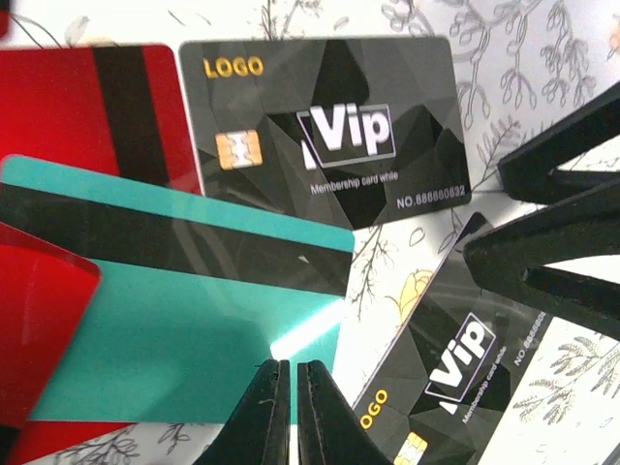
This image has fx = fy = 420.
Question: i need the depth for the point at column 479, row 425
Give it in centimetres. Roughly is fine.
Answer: 14 centimetres

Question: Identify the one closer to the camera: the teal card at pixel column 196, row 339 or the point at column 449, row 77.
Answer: the teal card at pixel column 196, row 339

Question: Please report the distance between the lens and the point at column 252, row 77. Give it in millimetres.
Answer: 106 millimetres

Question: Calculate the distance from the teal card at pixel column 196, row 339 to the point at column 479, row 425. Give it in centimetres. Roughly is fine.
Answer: 10 centimetres

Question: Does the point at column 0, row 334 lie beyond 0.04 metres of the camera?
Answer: yes

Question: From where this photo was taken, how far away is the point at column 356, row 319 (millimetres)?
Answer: 120 millimetres

